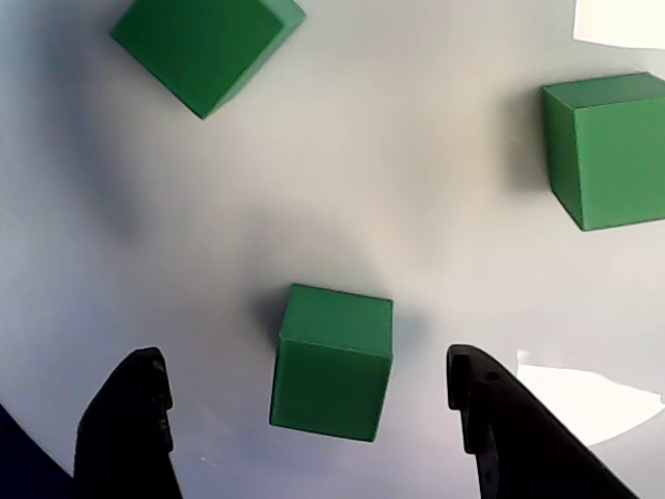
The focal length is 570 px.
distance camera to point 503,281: 0.105 m
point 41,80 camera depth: 0.096 m
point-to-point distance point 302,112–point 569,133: 0.045 m
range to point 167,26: 0.075 m
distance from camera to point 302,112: 0.096 m
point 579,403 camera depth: 0.115 m
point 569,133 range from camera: 0.083 m
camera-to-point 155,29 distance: 0.075 m
